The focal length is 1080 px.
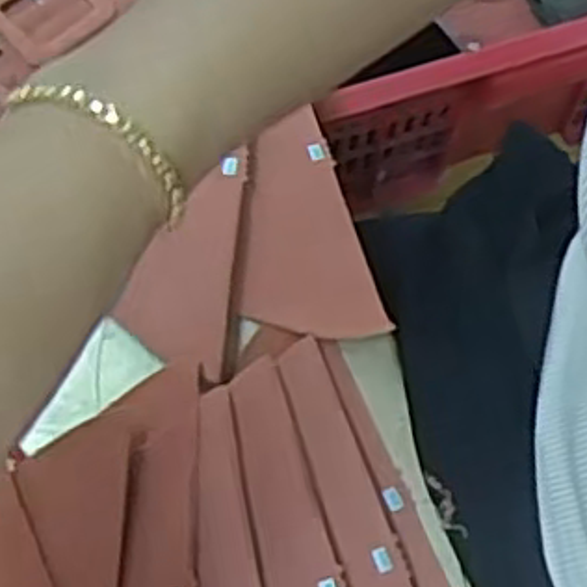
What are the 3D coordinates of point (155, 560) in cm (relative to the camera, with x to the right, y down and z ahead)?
(-4.8, 9.2, 38.4)

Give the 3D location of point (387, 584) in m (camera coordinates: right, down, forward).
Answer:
(0.034, 0.104, 0.398)

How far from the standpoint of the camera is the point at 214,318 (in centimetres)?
43.0

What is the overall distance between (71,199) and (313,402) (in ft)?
0.689

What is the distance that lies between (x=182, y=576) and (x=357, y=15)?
200 mm

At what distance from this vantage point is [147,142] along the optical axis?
9.76 inches

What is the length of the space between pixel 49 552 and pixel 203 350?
93 millimetres

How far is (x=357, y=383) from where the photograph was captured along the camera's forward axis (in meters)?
0.442

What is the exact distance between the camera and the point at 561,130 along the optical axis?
2.867 ft

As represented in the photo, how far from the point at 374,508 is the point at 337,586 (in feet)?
0.114

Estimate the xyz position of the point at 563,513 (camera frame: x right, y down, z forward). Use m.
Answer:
(0.088, 0.071, 0.358)

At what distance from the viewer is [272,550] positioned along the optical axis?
1.275ft

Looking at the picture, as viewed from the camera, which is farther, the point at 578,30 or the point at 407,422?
the point at 578,30

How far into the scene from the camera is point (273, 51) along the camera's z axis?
0.281m

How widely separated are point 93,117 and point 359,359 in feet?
0.748

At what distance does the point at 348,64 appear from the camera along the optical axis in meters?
0.308

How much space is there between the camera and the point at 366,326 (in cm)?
43.8

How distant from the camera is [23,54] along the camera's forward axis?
18.10 inches
